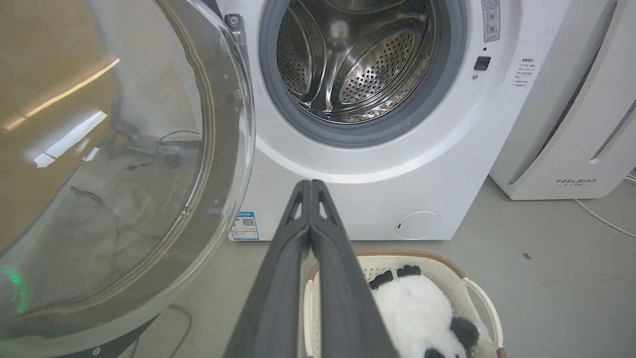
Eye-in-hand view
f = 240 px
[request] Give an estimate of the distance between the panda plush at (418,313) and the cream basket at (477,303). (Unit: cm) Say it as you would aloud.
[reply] ten centimetres
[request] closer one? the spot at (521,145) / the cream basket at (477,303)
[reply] the cream basket at (477,303)
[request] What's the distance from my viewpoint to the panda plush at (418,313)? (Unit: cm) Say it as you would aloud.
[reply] forty-one centimetres
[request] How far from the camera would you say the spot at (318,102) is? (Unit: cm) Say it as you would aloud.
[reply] eighty-three centimetres
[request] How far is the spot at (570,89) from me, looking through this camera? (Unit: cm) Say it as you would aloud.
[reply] sixty centimetres
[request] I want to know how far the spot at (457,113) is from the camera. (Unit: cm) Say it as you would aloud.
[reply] forty-six centimetres
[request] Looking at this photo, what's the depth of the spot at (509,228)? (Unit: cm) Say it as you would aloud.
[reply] seventy-three centimetres
